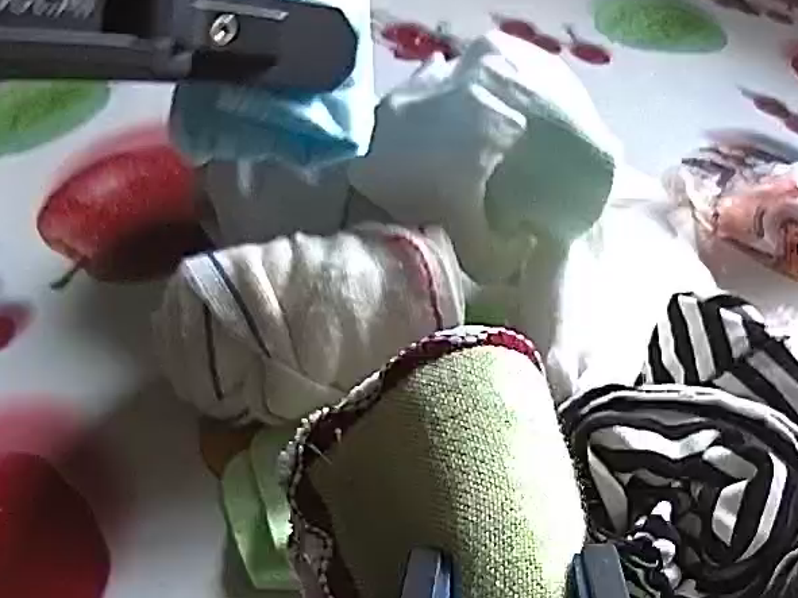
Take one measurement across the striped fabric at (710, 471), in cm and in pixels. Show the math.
True size ≈ 5.4 cm
Opposite edges: (627, 387), (791, 553)
Size in pixels = √((791 − 627)² + (553 − 387)²) = 233 px
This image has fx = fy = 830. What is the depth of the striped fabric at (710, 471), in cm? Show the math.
Distance from the camera = focal length × true size ÷ size in pixels = 830 × 5.4 ÷ 233 = 19.2 cm
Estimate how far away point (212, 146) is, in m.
0.160
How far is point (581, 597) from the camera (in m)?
0.109
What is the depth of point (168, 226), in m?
0.276
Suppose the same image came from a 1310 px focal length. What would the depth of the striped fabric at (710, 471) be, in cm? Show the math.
Distance from the camera = focal length × true size ÷ size in pixels = 1310 × 5.4 ÷ 233 = 30.4 cm
